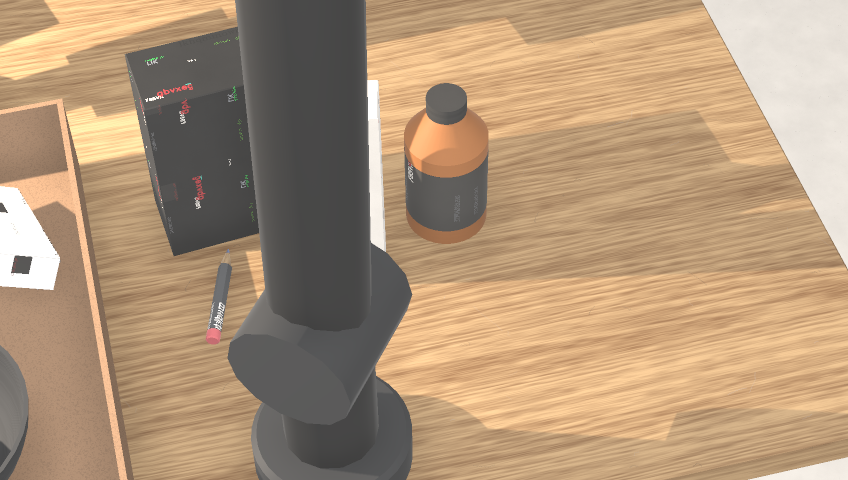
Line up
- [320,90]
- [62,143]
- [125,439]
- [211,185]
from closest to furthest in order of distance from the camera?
[320,90]
[125,439]
[211,185]
[62,143]

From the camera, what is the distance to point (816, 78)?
99.88 inches

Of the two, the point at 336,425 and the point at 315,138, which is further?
the point at 336,425

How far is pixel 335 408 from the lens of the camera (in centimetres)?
96.9

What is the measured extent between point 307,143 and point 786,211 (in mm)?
552

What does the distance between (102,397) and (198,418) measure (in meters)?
0.072

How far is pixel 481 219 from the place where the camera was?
4.052ft

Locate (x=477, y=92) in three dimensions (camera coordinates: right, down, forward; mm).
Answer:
(45, -124, 1341)

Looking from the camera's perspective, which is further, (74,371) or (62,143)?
(62,143)

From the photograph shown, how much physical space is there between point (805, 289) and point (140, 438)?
503 mm

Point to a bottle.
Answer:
(446,167)

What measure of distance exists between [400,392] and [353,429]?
112 millimetres

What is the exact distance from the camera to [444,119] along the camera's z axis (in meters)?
1.153

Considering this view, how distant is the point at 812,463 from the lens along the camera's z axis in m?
1.131

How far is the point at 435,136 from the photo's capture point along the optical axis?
1162 mm

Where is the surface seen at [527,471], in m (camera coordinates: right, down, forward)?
(0.071, 0.160, 1.100)

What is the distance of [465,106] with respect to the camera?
3.791 feet

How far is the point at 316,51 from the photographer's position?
773 mm
